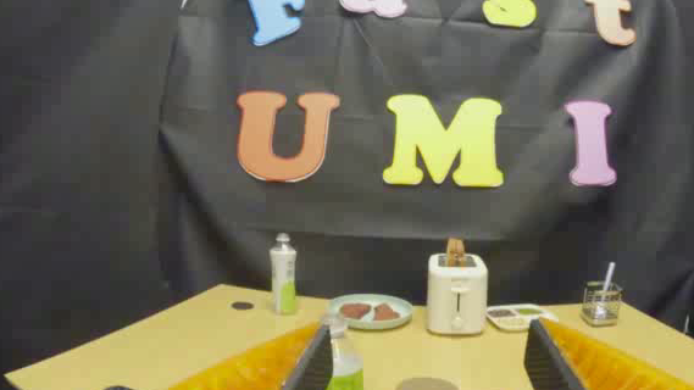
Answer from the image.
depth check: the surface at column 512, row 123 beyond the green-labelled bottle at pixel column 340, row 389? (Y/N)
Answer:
Y
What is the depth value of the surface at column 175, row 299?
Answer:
I'd estimate 115.2 centimeters.
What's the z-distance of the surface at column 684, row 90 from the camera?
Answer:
Its depth is about 90.6 centimeters.
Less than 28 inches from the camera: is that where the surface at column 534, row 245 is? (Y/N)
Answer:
N
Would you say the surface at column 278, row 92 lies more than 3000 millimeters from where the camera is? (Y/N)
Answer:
N
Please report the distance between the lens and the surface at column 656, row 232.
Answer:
It's 93.0 centimeters away.
